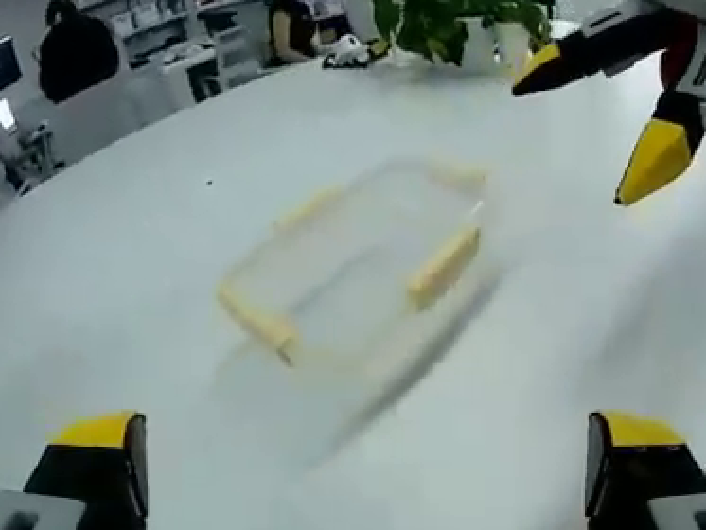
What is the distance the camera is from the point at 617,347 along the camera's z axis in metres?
0.213

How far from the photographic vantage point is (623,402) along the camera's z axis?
0.184 m

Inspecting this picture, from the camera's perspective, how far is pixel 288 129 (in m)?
0.635

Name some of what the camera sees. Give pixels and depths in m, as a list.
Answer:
- container (358, 269): 0.324 m
- plant (447, 2): 0.605 m
- plain white table (129, 284): 0.365 m

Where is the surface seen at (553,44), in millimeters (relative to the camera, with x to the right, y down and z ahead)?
(142, -155, 228)

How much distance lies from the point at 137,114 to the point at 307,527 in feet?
4.598

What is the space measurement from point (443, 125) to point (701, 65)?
421 millimetres

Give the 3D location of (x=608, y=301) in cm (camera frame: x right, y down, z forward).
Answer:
(18.0, 3.0, 24.2)

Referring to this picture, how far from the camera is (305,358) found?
0.261m

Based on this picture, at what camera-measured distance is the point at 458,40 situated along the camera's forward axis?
2.248 ft

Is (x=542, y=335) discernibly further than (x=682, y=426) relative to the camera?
Yes

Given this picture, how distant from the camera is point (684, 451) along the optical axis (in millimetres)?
65

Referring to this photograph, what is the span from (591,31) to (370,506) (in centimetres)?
32.2

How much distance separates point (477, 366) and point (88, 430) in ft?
0.686

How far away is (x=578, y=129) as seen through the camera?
1.529ft

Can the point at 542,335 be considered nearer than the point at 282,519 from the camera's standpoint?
No

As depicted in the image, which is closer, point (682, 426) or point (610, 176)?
point (682, 426)

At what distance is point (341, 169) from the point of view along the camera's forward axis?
0.476 metres
